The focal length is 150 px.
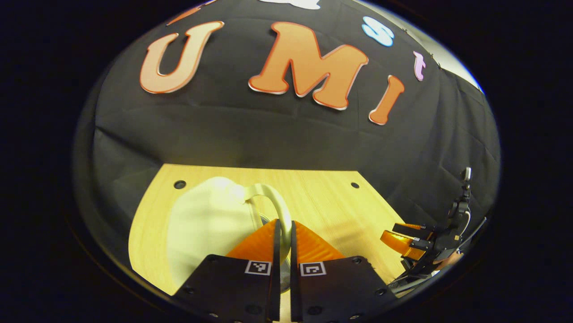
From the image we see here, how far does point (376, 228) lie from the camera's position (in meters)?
0.522

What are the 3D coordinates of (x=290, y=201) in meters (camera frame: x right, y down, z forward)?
(0.019, 0.188, 0.617)

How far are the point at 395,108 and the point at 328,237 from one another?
31.84 inches

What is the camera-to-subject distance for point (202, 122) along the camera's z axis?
0.415 metres

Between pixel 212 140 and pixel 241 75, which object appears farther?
pixel 212 140

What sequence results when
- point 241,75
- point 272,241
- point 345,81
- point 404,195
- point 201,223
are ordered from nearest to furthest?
point 272,241, point 201,223, point 241,75, point 345,81, point 404,195

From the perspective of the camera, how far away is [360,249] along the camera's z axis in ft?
1.364

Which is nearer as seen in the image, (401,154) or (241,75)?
(241,75)

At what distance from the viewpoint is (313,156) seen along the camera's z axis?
27.21 inches

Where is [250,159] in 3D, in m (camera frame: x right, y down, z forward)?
(-0.153, -0.026, 0.603)

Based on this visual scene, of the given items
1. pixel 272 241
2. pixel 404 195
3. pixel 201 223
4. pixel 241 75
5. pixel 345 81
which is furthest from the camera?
pixel 404 195

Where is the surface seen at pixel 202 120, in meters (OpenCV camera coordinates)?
(-0.287, -0.169, 0.411)

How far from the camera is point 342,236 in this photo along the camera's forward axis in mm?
478

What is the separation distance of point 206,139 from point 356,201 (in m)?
0.786

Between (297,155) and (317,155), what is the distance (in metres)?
0.107

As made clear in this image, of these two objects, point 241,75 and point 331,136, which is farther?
point 331,136

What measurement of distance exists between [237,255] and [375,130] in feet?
2.749

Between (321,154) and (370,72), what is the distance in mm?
509

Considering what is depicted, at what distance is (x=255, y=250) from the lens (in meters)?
0.084

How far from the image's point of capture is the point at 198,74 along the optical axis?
0.935 ft

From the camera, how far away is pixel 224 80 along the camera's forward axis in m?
0.330

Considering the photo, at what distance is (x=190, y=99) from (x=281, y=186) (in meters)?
0.575

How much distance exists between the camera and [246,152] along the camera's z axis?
570 millimetres
